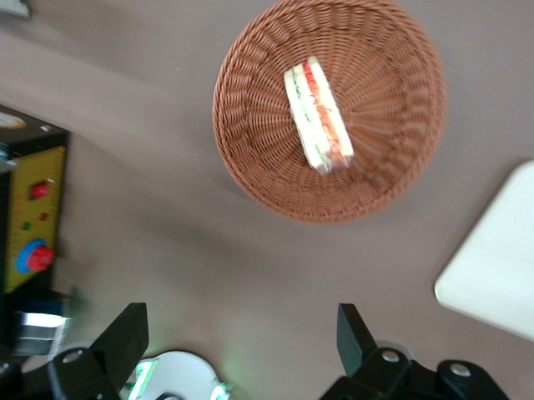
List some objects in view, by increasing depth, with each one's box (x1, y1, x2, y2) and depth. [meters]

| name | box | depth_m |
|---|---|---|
| wrapped sandwich | [285, 57, 354, 175] | 0.366 |
| brown wicker basket | [213, 0, 446, 223] | 0.430 |
| yellow black control box | [0, 105, 68, 340] | 0.444 |
| white rectangular board | [435, 161, 534, 341] | 0.530 |

